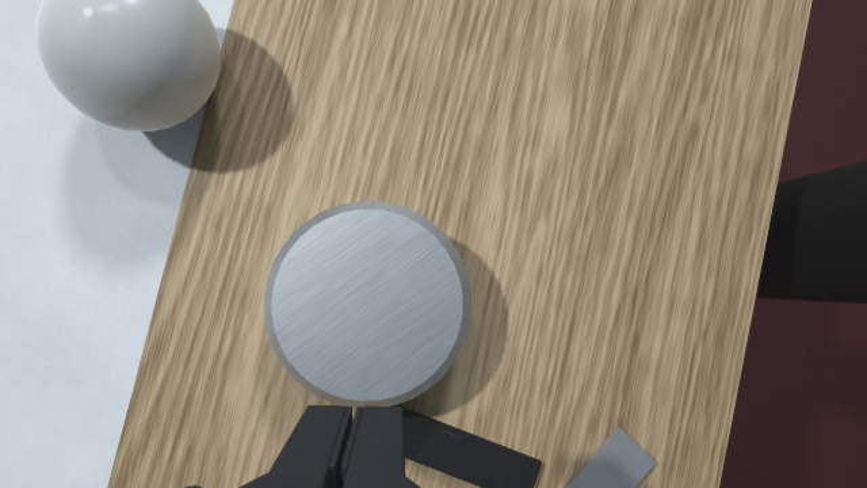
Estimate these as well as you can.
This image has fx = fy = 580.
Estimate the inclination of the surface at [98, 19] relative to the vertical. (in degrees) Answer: About 81 degrees.
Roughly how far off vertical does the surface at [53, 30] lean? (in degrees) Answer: About 62 degrees.
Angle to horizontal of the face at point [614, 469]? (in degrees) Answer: About 0 degrees.
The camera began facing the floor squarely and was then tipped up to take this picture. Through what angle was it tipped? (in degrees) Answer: About 4 degrees.
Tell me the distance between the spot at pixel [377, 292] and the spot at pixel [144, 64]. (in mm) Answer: About 121 millimetres.
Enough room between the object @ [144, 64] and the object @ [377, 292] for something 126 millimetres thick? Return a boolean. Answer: False
